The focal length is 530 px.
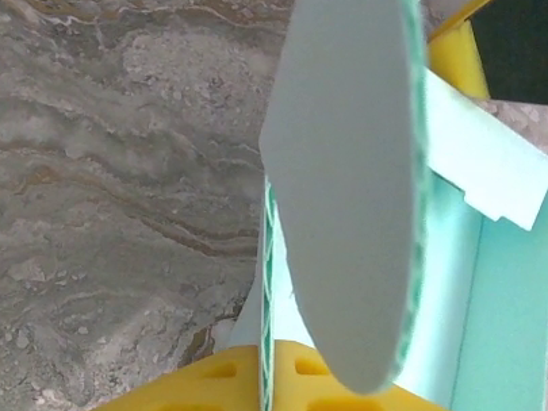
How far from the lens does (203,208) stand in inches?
8.20

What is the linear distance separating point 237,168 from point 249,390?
0.505ft

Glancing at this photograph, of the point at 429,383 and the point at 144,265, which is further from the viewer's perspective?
the point at 429,383

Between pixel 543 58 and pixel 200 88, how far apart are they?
13.9cm

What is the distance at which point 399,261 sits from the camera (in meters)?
0.051

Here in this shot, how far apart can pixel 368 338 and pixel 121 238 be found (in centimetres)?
14.6

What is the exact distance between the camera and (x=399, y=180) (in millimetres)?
50

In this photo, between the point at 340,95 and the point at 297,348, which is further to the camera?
the point at 297,348

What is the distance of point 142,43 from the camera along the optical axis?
22.0 cm

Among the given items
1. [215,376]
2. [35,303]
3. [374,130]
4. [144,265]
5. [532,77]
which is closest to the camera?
[374,130]

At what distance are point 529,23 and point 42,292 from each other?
203 millimetres

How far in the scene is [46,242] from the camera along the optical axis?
17.6cm

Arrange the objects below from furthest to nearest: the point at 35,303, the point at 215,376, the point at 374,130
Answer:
1. the point at 35,303
2. the point at 215,376
3. the point at 374,130

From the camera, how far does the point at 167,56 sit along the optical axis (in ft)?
0.734

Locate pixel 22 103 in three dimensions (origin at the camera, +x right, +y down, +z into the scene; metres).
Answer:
(-0.091, -0.037, 0.187)

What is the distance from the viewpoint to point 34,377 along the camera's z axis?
16.1 cm

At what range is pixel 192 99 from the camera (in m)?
0.223

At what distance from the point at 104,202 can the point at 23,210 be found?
27 millimetres

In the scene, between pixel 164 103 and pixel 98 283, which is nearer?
pixel 98 283

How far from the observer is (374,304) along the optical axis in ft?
0.184

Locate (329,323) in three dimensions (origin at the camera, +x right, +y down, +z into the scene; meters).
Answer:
(0.007, 0.014, 0.065)

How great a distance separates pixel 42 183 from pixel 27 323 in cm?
4.8

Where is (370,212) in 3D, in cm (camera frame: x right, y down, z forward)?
(1.0, 0.1, 5.5)
